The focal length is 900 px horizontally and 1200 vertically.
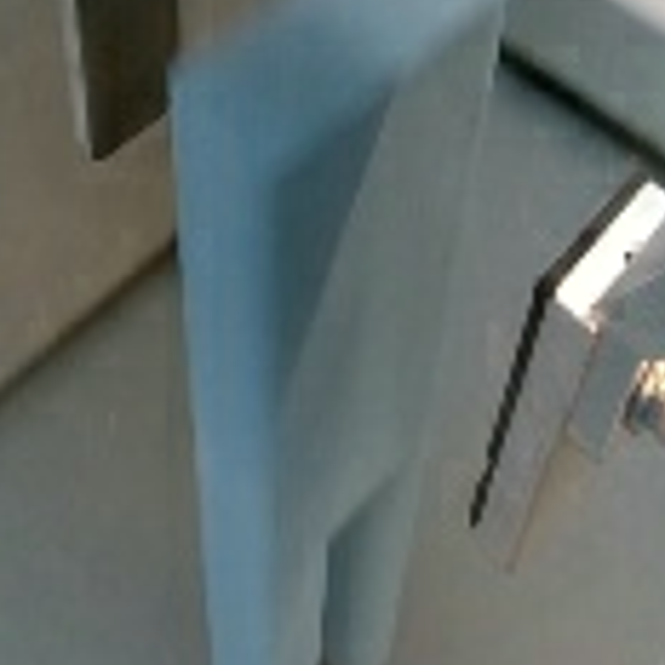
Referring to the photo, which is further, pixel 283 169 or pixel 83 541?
pixel 83 541

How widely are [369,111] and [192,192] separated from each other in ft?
0.079

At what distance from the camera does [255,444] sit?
137 millimetres

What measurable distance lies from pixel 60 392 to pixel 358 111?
190mm

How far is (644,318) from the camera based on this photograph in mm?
101

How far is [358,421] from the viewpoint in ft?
0.512

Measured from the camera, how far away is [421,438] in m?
0.183

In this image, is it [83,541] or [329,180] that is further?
[83,541]

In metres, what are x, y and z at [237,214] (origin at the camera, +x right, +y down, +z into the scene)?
(-0.012, -0.011, 0.113)

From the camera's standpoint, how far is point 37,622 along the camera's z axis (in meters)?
0.238

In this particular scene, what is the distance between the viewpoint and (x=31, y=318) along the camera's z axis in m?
0.276

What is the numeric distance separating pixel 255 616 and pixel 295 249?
0.228 ft

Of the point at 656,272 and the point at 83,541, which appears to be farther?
the point at 83,541

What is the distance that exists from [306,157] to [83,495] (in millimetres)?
173

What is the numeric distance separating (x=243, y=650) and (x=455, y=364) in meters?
0.135

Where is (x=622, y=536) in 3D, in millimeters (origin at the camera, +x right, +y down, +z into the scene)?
(83, 45, 265)

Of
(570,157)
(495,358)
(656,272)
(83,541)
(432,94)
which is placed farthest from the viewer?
(570,157)

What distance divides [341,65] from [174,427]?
0.171 meters

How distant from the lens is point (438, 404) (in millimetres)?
286

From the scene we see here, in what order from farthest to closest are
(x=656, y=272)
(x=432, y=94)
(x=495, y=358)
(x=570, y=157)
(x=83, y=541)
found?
(x=570, y=157), (x=495, y=358), (x=83, y=541), (x=432, y=94), (x=656, y=272)

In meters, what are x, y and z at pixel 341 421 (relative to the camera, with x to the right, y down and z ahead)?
(0.001, 0.011, 0.150)

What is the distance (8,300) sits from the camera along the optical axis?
0.892 feet

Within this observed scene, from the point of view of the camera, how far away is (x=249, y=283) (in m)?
0.118
